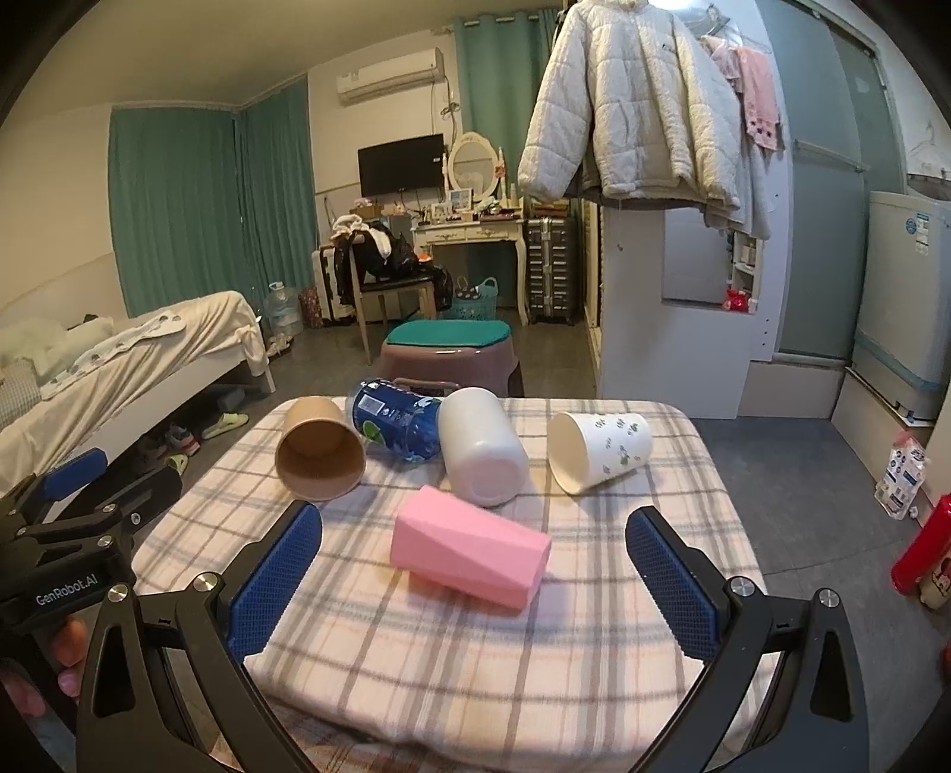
Query: Nudge the brown paper cup at pixel (318,452) a little rightward in the picture: are the plain white cup at pixel (484,445) and the brown paper cup at pixel (318,452) then closer together or further apart?
Result: closer together
Query: If a robot sorting these two by position mixed up its rule and ordered them right-to-left instead of left-to-right, which comes first, the pink faceted cup at pixel (469,550) or the brown paper cup at pixel (318,452)?
Result: the pink faceted cup
